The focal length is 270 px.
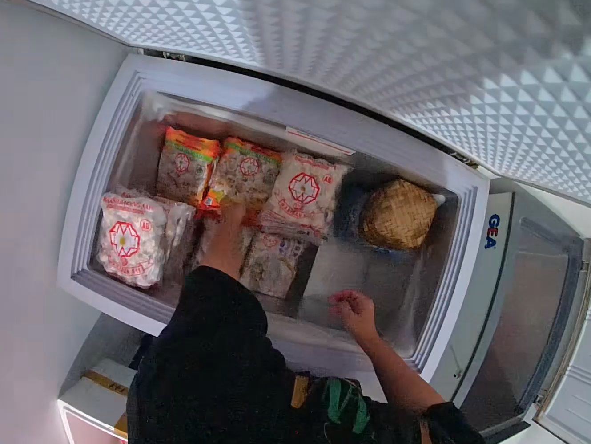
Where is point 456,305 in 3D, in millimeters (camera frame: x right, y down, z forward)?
(367, 194, 525)

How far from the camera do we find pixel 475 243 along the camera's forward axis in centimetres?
53.5

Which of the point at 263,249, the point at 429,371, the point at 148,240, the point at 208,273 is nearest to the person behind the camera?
the point at 208,273

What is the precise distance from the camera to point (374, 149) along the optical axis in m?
0.54

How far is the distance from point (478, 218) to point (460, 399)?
506 mm

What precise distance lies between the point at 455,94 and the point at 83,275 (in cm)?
68.7

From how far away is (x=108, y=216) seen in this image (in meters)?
0.45

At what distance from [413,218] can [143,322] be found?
0.61m

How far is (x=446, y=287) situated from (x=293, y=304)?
48.7 centimetres

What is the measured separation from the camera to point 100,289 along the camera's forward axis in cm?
43.4

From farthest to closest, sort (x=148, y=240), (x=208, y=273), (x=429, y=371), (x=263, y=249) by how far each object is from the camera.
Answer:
(x=263, y=249)
(x=429, y=371)
(x=148, y=240)
(x=208, y=273)

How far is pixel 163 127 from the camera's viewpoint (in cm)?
65.0

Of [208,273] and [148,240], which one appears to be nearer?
[208,273]

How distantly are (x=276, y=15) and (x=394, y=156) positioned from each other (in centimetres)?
41.3

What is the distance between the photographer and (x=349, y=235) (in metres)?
0.90

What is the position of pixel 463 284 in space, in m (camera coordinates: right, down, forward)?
(0.382, 0.146, 0.528)

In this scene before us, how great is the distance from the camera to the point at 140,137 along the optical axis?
0.55m

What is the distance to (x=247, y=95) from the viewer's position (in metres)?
0.47

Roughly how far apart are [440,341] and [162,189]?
2.743 feet

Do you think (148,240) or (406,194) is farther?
(406,194)

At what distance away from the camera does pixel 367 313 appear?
0.47 metres

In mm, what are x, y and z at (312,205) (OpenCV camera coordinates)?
(41, -39, 644)

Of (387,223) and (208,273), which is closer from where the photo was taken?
(208,273)
